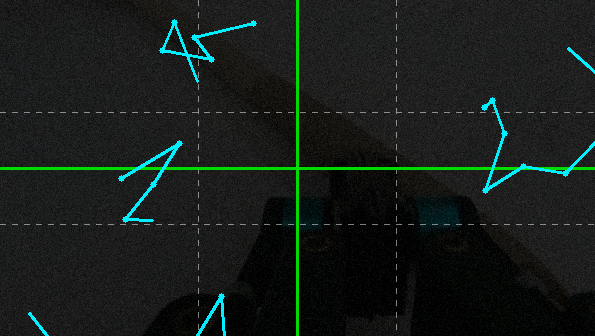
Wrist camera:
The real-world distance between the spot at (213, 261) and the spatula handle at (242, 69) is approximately 74 millimetres.
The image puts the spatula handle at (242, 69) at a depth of 146 millimetres.
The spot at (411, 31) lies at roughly 161 millimetres from the camera.
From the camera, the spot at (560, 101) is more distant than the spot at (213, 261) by 23 millimetres.
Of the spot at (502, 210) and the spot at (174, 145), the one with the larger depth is the spot at (174, 145).
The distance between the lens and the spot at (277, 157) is 131 millimetres.
